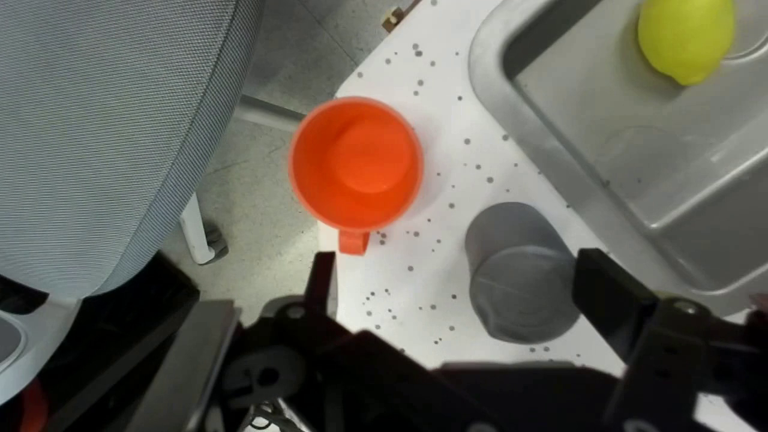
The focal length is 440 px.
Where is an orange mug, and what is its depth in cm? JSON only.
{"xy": [354, 162], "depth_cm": 22.6}
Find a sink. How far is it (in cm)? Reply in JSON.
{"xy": [543, 129], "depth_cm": 20.4}
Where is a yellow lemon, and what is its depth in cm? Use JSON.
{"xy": [686, 38], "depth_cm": 21.5}
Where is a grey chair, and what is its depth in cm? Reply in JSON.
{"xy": [114, 120], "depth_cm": 35.1}
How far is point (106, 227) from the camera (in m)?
0.38
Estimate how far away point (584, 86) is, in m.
0.26
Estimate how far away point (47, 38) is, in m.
0.34
